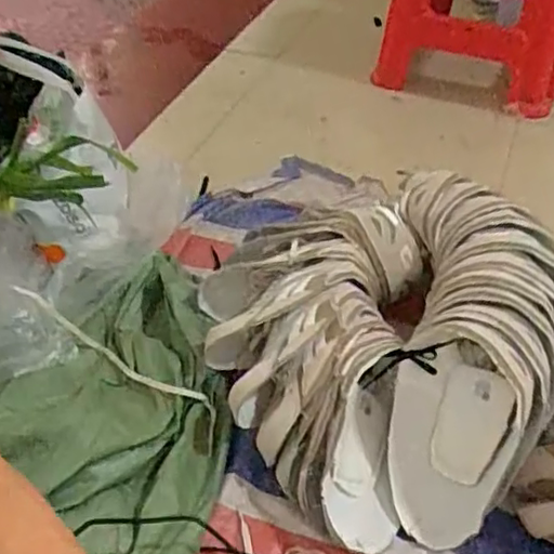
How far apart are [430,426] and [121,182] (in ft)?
1.85

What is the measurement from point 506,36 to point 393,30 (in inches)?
10.16

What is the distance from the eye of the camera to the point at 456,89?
154.6 centimetres

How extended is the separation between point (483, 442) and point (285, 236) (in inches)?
15.38

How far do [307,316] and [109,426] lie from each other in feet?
0.91

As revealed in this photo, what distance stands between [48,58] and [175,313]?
0.43 m

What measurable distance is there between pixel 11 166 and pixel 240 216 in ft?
1.36

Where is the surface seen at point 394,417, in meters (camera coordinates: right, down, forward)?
(0.139, 0.166, 0.796)

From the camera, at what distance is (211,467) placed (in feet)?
2.64

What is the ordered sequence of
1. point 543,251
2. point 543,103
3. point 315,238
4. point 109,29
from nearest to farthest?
point 543,251 → point 315,238 → point 543,103 → point 109,29

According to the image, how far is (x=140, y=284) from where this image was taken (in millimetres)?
953

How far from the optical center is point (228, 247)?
1.13 metres

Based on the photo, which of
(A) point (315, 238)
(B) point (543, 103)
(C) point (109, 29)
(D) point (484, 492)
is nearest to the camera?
(D) point (484, 492)

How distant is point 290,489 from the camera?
782 mm

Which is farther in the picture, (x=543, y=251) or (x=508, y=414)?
(x=543, y=251)

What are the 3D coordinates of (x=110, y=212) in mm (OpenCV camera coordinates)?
(-258, -100, 1035)

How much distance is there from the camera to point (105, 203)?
3.293 feet

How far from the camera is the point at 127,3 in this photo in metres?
1.90

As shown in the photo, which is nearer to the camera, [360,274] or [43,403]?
[43,403]

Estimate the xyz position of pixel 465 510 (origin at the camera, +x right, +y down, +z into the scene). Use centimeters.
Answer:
(20.8, 25.7, 74.1)

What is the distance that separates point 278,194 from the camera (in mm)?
1236

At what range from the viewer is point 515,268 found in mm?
802

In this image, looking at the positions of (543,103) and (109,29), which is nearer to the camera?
(543,103)
